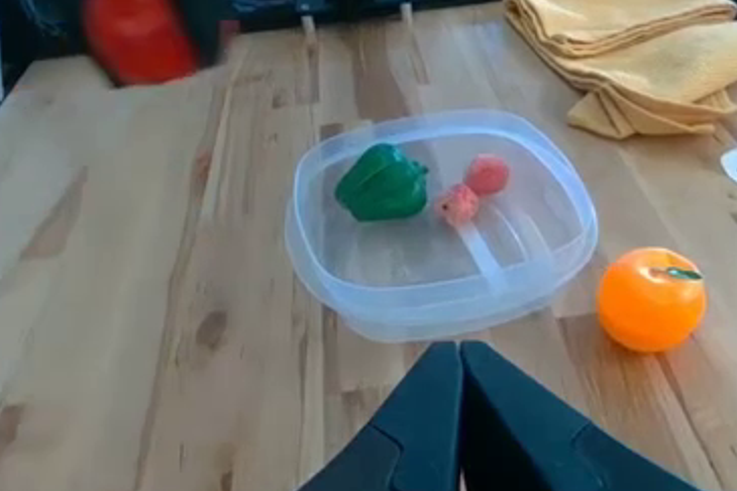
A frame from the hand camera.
Can you tell how far the green pepper is from the camera? Measure in cm. No need to be exact.
Answer:
About 42 cm.
I want to know how far the orange is from the camera. Measure in cm. No need to be exact.
Answer:
I'd estimate 32 cm.
How far left or right of the fingertips is the orange? Measure in cm. No need to be exact.
Answer:
Approximately 11 cm to the right.
In the photo, does the green pepper appear to the left of the hand? Reply YES or NO.
Answer:
YES
